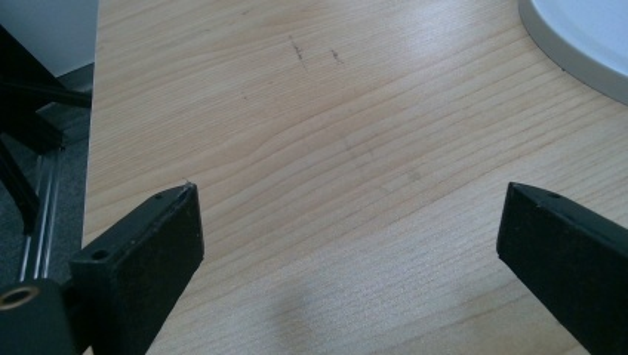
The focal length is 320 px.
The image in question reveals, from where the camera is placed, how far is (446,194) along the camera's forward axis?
0.465 feet

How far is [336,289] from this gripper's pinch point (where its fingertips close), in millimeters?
41

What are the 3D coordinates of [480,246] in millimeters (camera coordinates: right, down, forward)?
(66, 27, 127)

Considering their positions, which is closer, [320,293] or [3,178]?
[320,293]

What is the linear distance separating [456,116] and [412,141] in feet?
0.09

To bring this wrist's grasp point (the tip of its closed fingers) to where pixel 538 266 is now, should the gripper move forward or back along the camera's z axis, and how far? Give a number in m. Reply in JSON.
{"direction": "back", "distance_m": 0.034}

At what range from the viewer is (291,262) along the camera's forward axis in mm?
139

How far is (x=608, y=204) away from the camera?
0.13m

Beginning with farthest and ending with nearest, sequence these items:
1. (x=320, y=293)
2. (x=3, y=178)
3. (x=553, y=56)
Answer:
(x=3, y=178), (x=553, y=56), (x=320, y=293)

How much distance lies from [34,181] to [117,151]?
3.953 ft

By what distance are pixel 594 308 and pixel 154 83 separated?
0.26 meters

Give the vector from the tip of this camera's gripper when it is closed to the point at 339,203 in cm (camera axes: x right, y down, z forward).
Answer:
(0.2, 0.4, 3.6)

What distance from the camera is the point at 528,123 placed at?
0.500 feet

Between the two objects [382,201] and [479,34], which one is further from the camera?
[479,34]

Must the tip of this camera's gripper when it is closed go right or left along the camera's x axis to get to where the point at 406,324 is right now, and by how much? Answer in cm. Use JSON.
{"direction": "right", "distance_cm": 2.4}

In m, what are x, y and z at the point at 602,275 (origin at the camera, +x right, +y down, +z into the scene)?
(0.057, 0.020, 0.064)

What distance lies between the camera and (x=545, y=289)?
0.08 m

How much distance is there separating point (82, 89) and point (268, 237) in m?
1.47

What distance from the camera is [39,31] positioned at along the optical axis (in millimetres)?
1126

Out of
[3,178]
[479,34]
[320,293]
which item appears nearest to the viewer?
[320,293]

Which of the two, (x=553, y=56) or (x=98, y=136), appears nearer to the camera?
(x=553, y=56)

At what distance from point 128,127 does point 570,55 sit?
0.839 feet

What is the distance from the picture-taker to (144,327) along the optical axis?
0.07 m

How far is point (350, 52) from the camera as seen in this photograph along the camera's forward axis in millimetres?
205

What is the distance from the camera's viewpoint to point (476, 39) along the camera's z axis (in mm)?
190

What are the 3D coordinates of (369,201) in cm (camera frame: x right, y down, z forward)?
(2.5, 1.1, 14.7)
